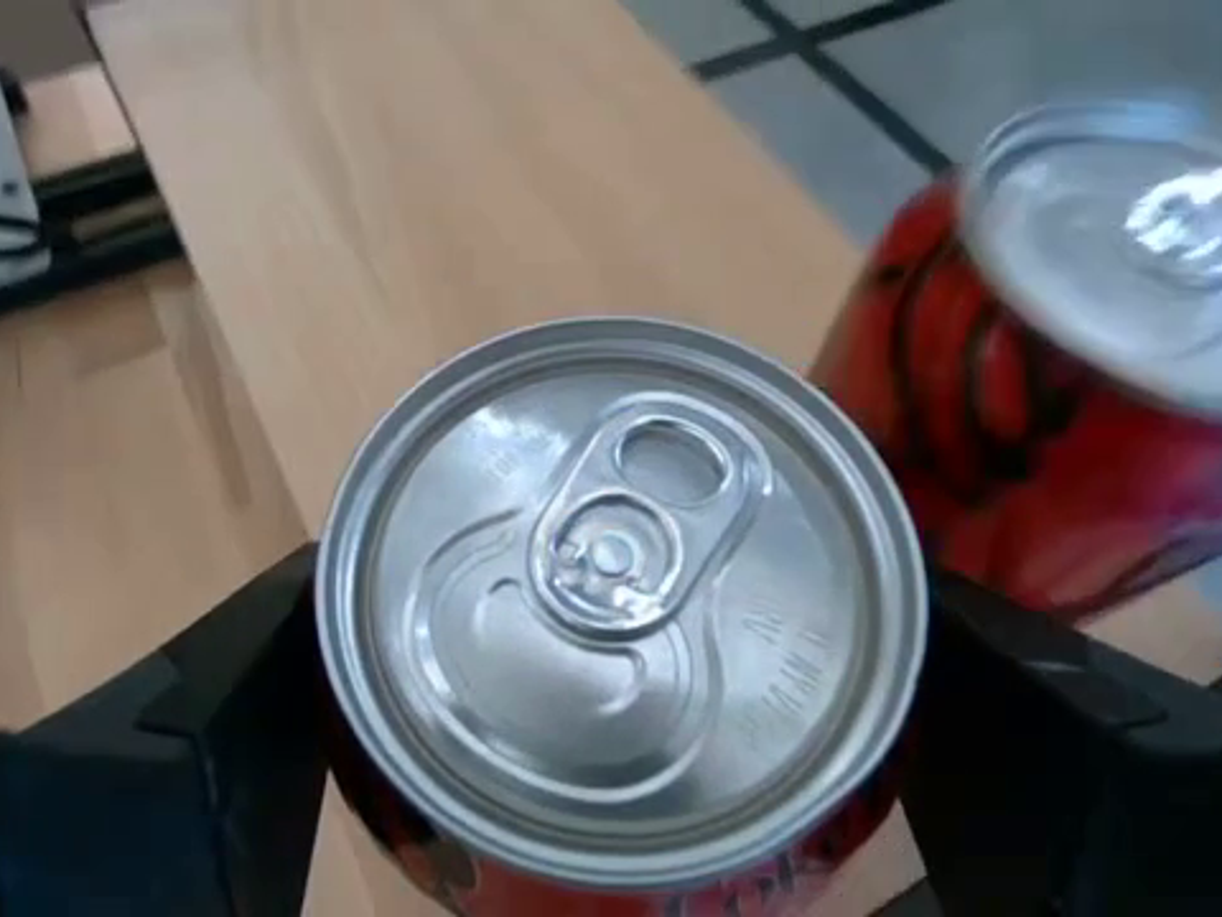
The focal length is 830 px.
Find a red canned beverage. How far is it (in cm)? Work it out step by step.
Pixel: (622, 559)
Edges: (319, 617), (925, 617)
Apparent size = 925 - 319 = 606 px
True size ≈ 5.8 cm
Distance = focal length × true size / apparent size = 830 × 5.8 / 606 = 7.9 cm
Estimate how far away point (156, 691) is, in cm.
6.7
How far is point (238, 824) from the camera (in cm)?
7.1
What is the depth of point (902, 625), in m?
0.077
